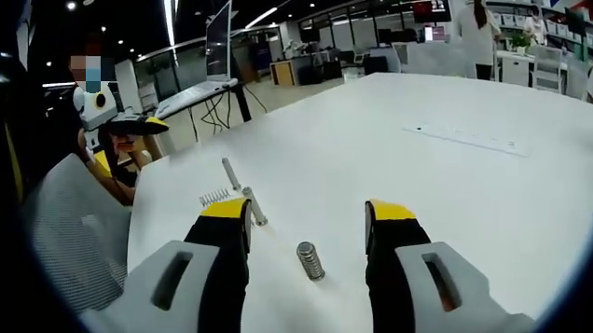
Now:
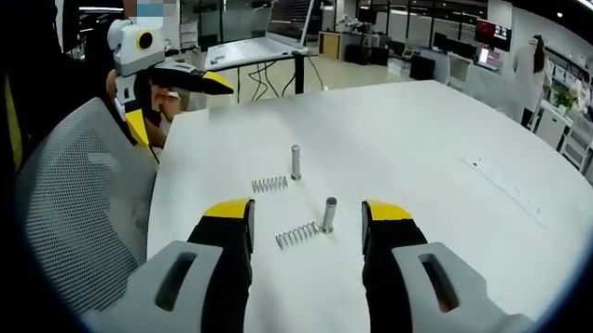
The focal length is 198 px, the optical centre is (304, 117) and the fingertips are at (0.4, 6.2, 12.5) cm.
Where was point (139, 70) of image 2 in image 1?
[100, 124]
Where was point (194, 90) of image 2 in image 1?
[143, 135]
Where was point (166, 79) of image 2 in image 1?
[121, 130]
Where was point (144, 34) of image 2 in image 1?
[98, 96]
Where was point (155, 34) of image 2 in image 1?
[106, 95]
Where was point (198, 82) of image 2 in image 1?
[144, 128]
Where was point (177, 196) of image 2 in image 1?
[150, 231]
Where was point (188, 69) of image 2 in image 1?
[135, 118]
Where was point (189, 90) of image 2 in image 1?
[139, 134]
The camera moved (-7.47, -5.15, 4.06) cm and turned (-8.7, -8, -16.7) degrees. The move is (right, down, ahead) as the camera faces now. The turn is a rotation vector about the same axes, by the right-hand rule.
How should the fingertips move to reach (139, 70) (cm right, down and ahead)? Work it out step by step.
Match in image 1: (100, 124)
Lens distortion: too large to triangulate
Depth ≈ 17.8 cm
Right of the camera ≈ -20.6 cm
Down from the camera ≈ -5.9 cm
Offset = (right, down, depth) − fingertips = (-20.6, -5.9, 17.8) − (0.4, 6.2, 12.5) = (-21.0, -12.1, 5.3) cm
Is that point where the fingertips would close? no
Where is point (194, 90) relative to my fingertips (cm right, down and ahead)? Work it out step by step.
Match in image 1: (143, 135)
Lens distortion: too large to triangulate
Depth ≈ 24.4 cm
Right of the camera ≈ -15.3 cm
Down from the camera ≈ -3.7 cm
Offset = (right, down, depth) − fingertips = (-15.3, -3.7, 24.4) − (0.4, 6.2, 12.5) = (-15.7, -9.9, 11.9) cm
Is that point where the fingertips would close? no
